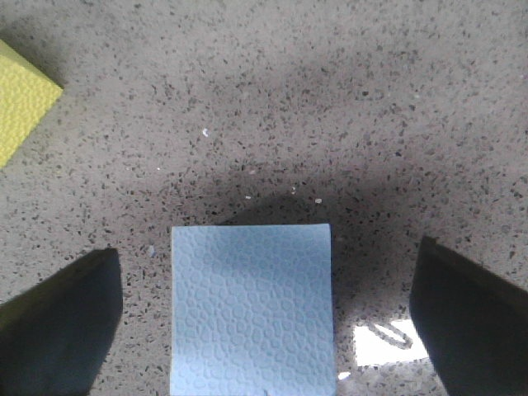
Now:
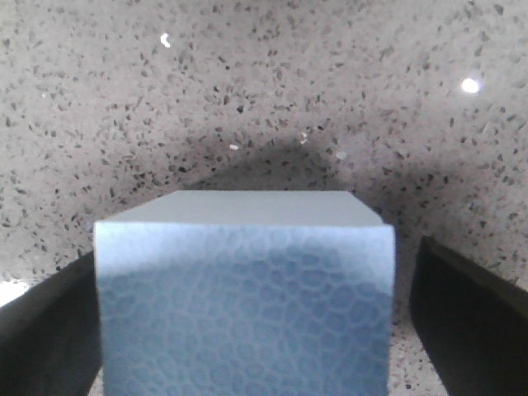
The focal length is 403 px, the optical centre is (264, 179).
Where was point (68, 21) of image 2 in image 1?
[144, 122]
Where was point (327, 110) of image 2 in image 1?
[307, 172]
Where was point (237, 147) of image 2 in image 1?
[250, 197]
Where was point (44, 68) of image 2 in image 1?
[128, 152]
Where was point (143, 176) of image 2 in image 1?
[188, 218]
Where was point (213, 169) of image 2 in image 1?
[234, 212]
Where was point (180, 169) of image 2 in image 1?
[212, 213]
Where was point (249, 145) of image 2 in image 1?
[258, 196]
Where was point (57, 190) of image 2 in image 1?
[132, 229]
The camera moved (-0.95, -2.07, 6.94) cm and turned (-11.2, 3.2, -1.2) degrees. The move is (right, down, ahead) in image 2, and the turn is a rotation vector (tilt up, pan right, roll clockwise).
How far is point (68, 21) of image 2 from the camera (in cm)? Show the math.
Same point in image 1: (144, 122)
Lens distortion: small
Without the rotation = (144, 122) rotated by (11.2, -3.2, 1.2) degrees = (114, 33)
Parallax in x = 114 - 68 = 46 px
Pixels from centre = 114 - 264 = -150 px
Depth = (focal length * move right - pixels from centre * move ahead) / parallax = (403 * (-0.95) - (-150) * 6.94) / 46 = (-382.85 - (-1041)) / 46 = 658.15 / 46 = 14.3 cm
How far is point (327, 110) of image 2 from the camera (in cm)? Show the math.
Same point in image 1: (307, 172)
Lens distortion: small
Without the rotation = (307, 172) rotated by (11.2, -3.2, 1.2) degrees = (286, 93)
Parallax in x = 286 - 327 = -41 px
Pixels from centre = 286 - 264 = 22 px
Depth = (focal length * move right - pixels from centre * move ahead) / parallax = (403 * (-0.95) - 22 * 6.94) / (-41) = (-382.85 - 152.68) / (-41) = -535.53 / (-41) = 13.1 cm
